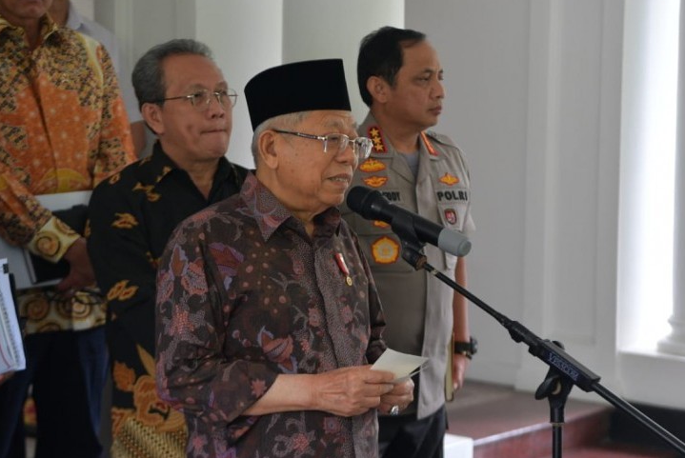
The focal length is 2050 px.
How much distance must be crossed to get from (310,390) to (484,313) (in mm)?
7593

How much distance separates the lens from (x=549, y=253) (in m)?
10.9

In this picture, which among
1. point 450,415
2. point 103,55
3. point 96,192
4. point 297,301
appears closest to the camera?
point 297,301

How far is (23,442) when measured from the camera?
5968mm

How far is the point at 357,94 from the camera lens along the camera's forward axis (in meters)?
6.97

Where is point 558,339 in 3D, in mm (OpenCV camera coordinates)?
(1128, 576, 10700)

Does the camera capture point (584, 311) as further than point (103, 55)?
Yes

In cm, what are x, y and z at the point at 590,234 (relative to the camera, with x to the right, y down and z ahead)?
(128, 3, 1061)

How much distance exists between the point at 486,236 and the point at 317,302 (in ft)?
24.7

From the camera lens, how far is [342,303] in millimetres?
3913

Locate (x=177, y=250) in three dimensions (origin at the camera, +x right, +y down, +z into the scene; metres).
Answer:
(-0.30, 0.04, 3.72)

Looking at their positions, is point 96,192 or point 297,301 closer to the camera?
point 297,301

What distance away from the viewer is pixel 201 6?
6.69m

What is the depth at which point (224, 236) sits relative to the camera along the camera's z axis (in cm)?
378

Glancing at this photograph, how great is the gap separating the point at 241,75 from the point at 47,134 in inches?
51.7

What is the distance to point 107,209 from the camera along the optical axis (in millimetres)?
4853

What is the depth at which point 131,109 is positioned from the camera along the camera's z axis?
23.0ft

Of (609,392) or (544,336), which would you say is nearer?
(609,392)

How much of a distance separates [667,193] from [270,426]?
284 inches

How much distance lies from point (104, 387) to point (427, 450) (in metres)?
1.20

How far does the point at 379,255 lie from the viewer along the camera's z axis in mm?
5502

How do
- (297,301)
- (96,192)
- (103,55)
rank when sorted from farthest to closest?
(103,55) > (96,192) > (297,301)

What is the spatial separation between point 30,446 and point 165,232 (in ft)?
10.1
